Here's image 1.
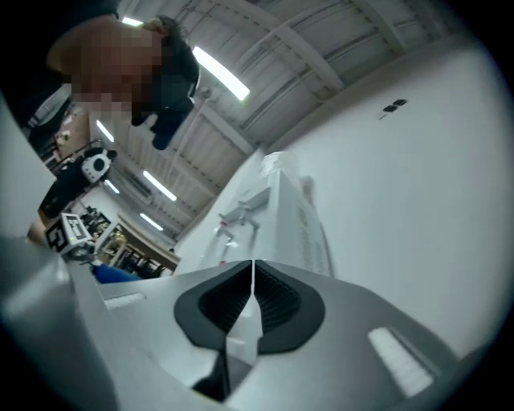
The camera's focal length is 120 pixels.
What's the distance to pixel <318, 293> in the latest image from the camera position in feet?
~0.2 ft

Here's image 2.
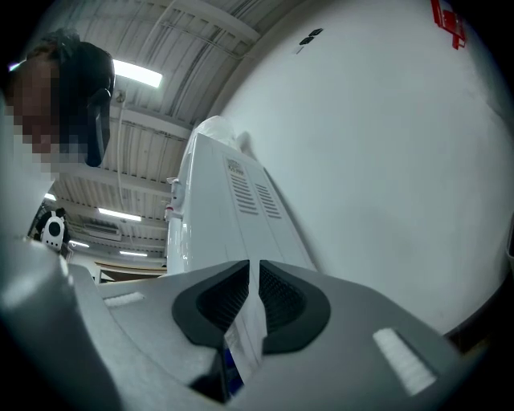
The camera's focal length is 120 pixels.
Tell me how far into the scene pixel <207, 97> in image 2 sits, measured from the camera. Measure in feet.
~5.2 ft

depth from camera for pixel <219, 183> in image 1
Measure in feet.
~10.1 ft

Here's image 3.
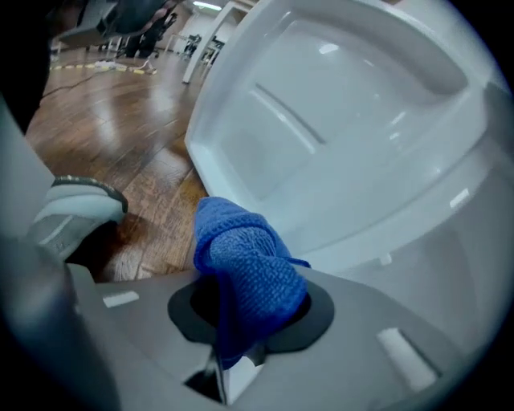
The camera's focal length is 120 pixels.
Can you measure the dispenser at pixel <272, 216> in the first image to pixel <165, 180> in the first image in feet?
~13.4 ft

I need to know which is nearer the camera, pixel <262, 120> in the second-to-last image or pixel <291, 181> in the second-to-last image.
pixel <291, 181> in the second-to-last image

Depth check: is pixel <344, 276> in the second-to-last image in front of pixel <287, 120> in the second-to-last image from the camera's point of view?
yep

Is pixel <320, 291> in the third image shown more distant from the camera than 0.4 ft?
nope

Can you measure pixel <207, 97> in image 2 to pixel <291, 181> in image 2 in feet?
~7.4 ft

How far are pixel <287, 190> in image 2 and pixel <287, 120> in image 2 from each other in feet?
~1.0 ft

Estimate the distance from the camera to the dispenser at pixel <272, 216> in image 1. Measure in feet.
~0.8 ft

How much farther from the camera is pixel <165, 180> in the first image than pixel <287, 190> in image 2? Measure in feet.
9.2 ft

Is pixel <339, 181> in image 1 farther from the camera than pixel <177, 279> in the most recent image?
yep

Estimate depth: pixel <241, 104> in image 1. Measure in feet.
~6.0 ft

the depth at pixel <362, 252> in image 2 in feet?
~0.6 ft

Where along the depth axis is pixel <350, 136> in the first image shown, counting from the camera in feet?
~2.2 ft

